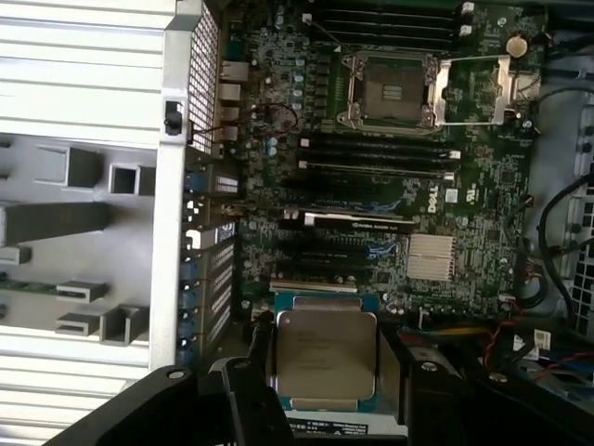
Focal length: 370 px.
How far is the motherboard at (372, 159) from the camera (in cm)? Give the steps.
Real span: about 29.4 cm
Opposite edges: (235, 159), (530, 159)
Apparent span = 530 - 235 = 295 px
Distance from the camera = focal length * real span / apparent span = 370 * 29.4 / 295 = 36.9 cm
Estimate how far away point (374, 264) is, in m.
0.371
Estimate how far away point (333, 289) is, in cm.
35.8
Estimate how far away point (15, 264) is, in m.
0.382
